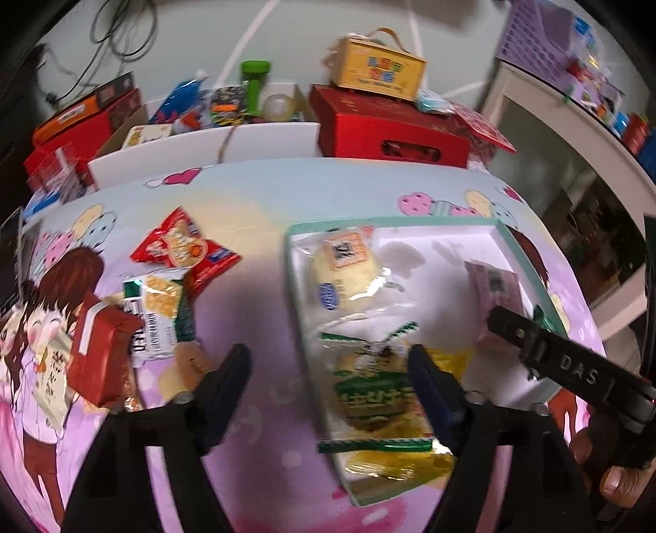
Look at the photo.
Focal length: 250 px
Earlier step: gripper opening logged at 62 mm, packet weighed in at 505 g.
Depth-wise, how much farther is pixel (x=307, y=158) than the green-and-white packet seen at (x=369, y=394)? Answer: 210mm
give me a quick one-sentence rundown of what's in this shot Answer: A black gripper is over a cartoon-printed table with snack packets scattered on it and in a shallow tray, with boxes and clutter behind.
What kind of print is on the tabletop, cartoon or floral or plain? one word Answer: Cartoon
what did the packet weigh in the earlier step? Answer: The packet weighed 505 g.
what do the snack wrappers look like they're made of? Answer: They look like thin plastic film.
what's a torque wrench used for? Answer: Tightening bolts to a set torque
